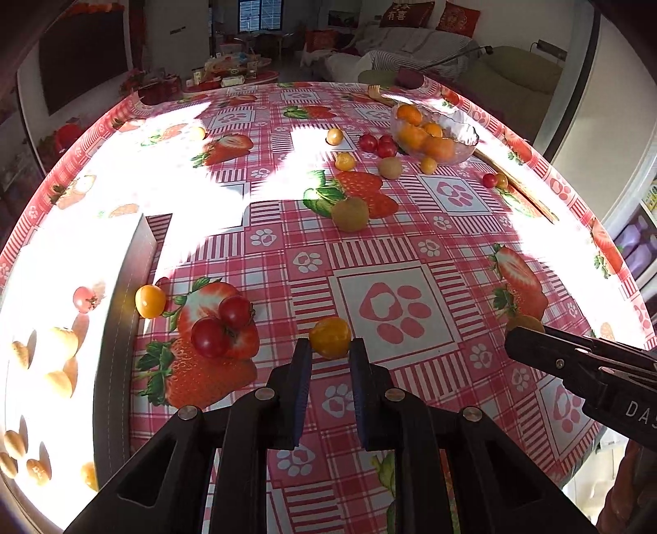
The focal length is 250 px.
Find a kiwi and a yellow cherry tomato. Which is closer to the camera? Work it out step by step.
Kiwi: pixel (350, 214), depth ≈ 17.6 cm
Yellow cherry tomato: pixel (329, 337), depth ≈ 11.4 cm
Depths: 11.4 < 17.6
Closer to the camera: yellow cherry tomato
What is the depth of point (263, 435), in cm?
6.2
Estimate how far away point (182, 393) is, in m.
0.11
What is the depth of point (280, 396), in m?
0.08
